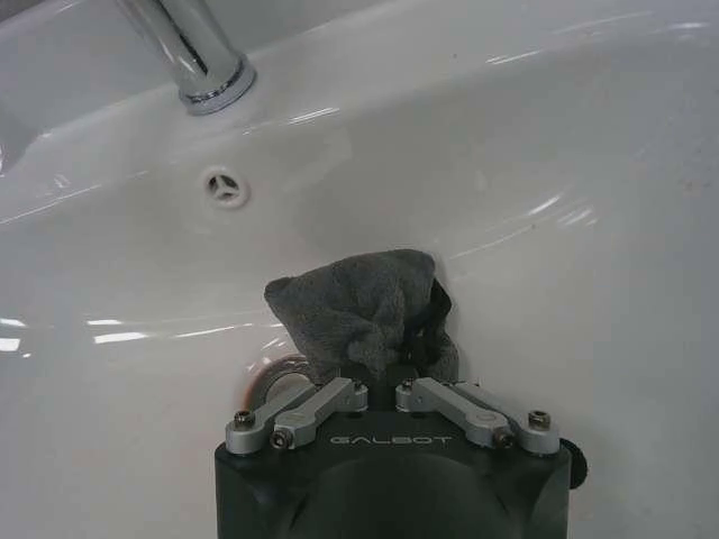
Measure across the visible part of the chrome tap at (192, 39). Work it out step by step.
True size ~ 3.4 cm
Edge pixels: (166, 57), (217, 23)
Size in pixels = sqrt((217 - 166)**2 + (57 - 23)**2) = 61 px
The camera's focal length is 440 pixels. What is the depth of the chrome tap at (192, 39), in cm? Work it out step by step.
Depth = focal length * true size / size in pixels = 440 * 3.4 / 61 = 24.5 cm
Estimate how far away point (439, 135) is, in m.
0.219
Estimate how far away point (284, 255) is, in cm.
27.0
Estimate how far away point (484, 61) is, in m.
0.203
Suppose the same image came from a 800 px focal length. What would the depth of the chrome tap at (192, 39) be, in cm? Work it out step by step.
Depth = focal length * true size / size in pixels = 800 * 3.4 / 61 = 44.6 cm
